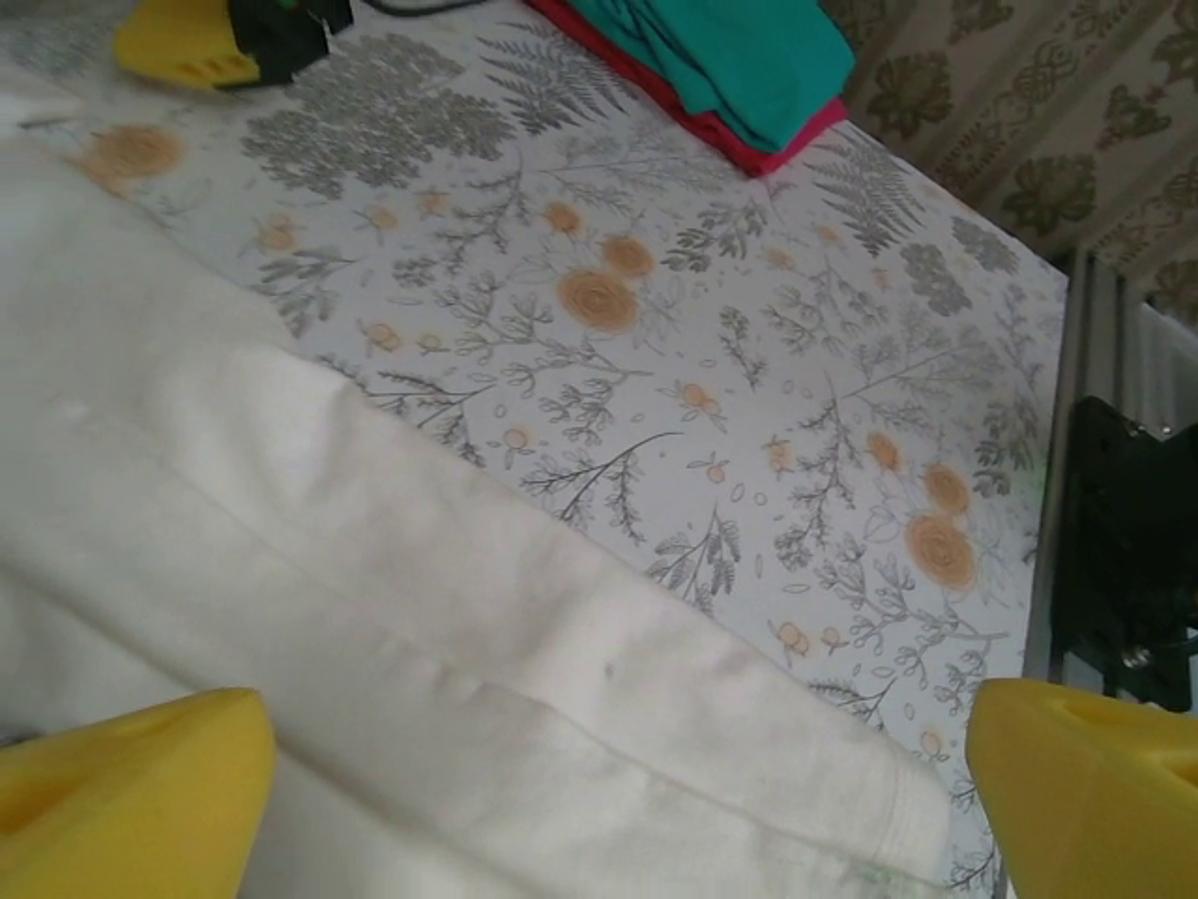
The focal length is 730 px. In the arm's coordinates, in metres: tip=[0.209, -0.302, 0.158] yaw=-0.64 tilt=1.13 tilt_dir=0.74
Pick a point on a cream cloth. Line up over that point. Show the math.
Cream cloth: pixel (468, 618)
Going straight down, the gripper lands at: (434, 864)
Gap right in the image ≈ 0.000 m
Gap up in the image ≈ 0.070 m
Image right, in the arm's axes = (cos(yaw), sin(yaw)) = (cos(-0.64), sin(-0.64)) = (0.802, -0.597)
Image up, in the arm's axes = (-sin(yaw), cos(yaw)) = (0.597, 0.802)
Move = gap right * image right + gap up * image up = 0.000 * (0.802, -0.597) + 0.070 * (0.597, 0.802) = (0.042, 0.056) m
Goal = tip + move = (0.209, -0.302) + (0.042, 0.056) = (0.251, -0.246) m
Distance to move = sqrt(0.042^2 + 0.056^2) = 0.070 m
Lined up already (within 0.02 m)? 0.070 >= 0.02, so no
